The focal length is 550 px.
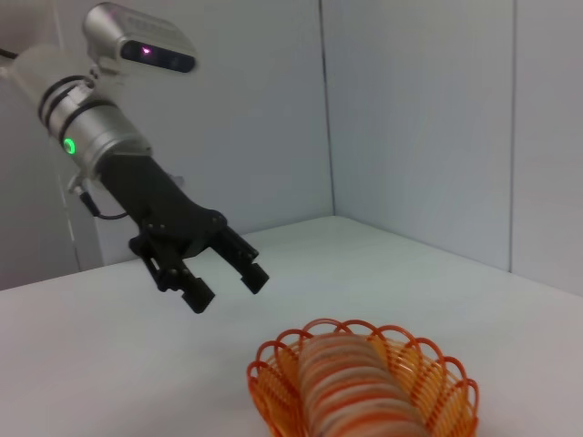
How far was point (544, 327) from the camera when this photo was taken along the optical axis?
0.468m

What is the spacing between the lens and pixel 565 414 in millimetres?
351

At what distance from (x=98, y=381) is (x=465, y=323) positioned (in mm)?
314

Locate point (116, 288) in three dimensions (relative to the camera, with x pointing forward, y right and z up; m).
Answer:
(0.678, -0.222, -0.084)

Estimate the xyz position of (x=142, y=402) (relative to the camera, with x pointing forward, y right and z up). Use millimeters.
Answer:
(418, -116, -138)

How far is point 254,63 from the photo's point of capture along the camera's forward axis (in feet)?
2.753

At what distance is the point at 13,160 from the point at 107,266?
21.8cm

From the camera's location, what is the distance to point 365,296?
572 mm

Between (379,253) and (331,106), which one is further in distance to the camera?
(331,106)

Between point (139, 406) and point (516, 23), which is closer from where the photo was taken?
point (139, 406)

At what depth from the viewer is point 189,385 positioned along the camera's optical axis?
17.05 inches

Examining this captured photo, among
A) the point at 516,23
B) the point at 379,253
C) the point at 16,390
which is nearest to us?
the point at 16,390

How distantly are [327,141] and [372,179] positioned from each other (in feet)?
0.432

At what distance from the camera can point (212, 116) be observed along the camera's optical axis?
825 millimetres

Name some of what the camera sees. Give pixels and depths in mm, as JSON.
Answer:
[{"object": "basket", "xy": [447, 387], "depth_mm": 346}]

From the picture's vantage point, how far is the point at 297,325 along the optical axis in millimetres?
520

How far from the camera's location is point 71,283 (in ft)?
2.339

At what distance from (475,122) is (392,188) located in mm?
191
